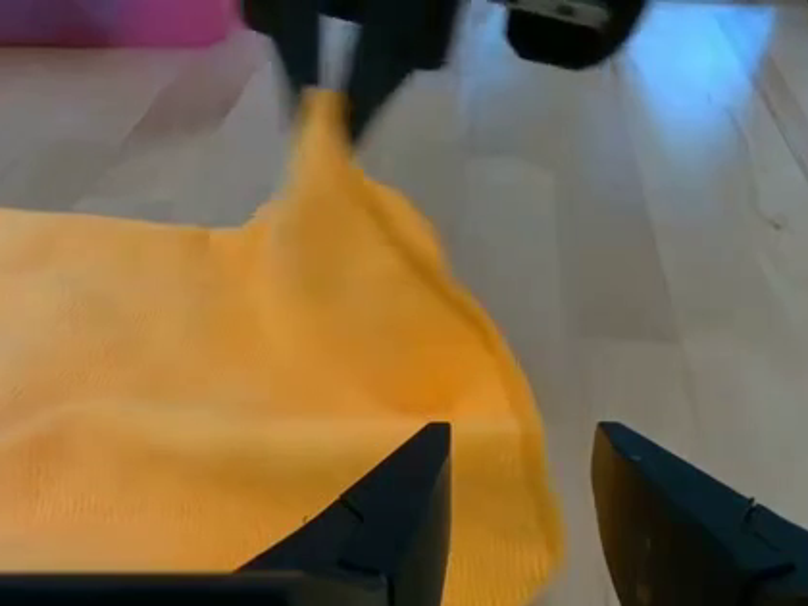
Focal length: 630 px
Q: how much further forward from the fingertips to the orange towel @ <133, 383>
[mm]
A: 104mm.
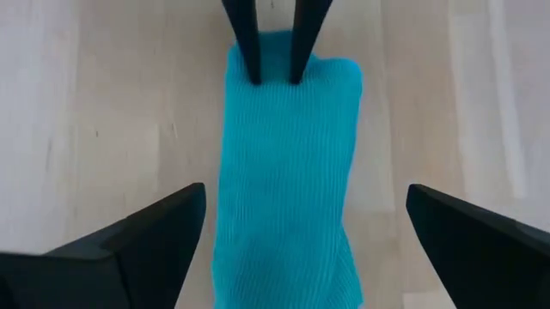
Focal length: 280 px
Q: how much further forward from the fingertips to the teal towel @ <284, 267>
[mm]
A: 22mm.
